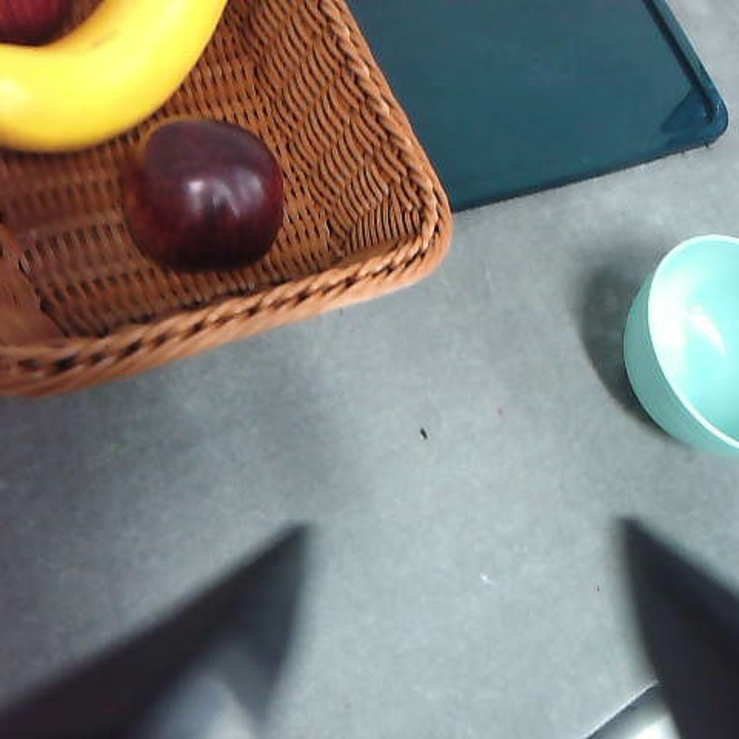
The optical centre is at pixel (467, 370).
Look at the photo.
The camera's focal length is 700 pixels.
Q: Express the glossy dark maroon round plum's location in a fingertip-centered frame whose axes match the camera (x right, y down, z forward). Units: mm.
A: (-100, -96, 140)
